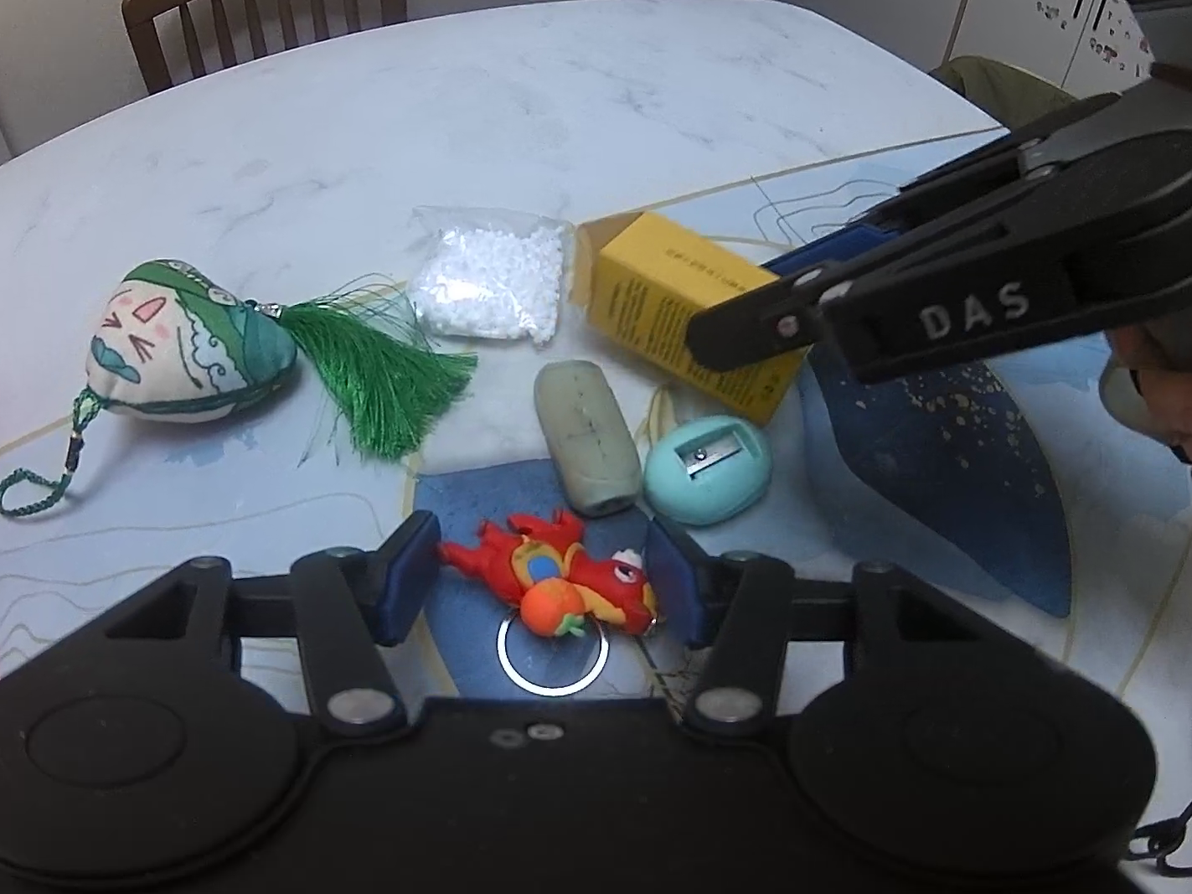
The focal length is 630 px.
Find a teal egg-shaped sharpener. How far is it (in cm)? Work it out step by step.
Location: (708, 472)
Opposite edges: (695, 420), (718, 523)
Span in pixels = sqrt((718 - 695)^2 + (523 - 420)^2) = 106 px
Actual span: about 3.0 cm
Distance = focal length * actual span / span in pixels = 630 * 3.0 / 106 = 17.8 cm
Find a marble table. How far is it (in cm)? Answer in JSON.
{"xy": [477, 128], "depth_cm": 31.8}
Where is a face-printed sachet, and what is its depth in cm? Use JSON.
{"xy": [184, 354], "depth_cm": 17.1}
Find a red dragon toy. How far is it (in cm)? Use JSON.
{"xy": [603, 576], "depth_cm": 14.5}
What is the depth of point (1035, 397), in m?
0.21
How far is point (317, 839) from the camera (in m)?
0.04
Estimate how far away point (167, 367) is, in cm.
16.8
